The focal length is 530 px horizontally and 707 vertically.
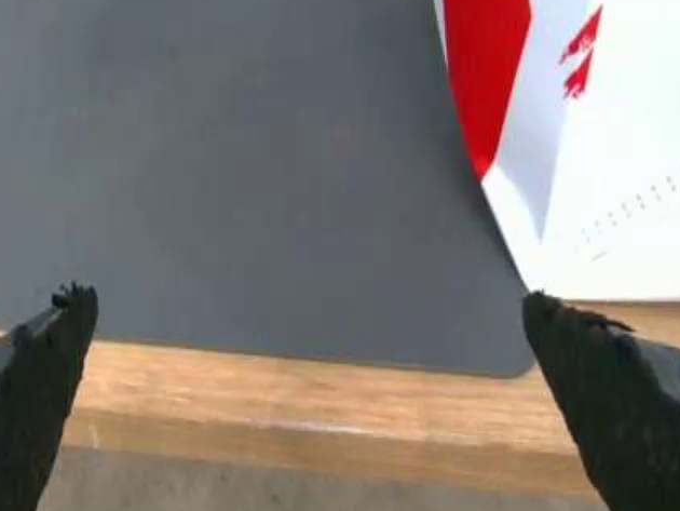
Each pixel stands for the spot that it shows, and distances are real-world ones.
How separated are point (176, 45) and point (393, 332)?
22.0cm

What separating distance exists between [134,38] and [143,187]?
0.416 feet

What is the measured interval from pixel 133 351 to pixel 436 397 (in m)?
0.116

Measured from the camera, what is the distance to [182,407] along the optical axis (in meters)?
0.183

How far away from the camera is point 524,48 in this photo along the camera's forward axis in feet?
0.652

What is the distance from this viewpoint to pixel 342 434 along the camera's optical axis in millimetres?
184

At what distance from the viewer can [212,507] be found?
0.846 meters

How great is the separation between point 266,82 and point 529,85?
0.535ft

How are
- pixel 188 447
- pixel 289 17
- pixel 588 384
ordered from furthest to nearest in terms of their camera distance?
1. pixel 289 17
2. pixel 188 447
3. pixel 588 384

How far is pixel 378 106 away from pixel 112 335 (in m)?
0.174

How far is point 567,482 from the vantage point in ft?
0.634

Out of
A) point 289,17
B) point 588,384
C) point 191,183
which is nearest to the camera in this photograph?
point 588,384

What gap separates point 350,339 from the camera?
0.681 ft

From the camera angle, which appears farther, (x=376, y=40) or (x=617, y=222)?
(x=376, y=40)

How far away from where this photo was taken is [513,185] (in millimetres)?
220

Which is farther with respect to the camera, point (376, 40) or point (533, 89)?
point (376, 40)

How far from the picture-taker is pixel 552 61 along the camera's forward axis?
0.190 metres

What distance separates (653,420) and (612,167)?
4.71 inches

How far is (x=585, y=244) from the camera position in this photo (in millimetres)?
212

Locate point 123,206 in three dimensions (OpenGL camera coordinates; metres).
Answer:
(-0.106, 0.018, -0.247)

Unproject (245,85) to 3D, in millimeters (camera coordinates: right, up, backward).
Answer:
(-57, 75, -313)

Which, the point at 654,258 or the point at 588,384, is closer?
the point at 588,384

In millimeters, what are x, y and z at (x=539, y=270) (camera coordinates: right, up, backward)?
(77, -5, -219)
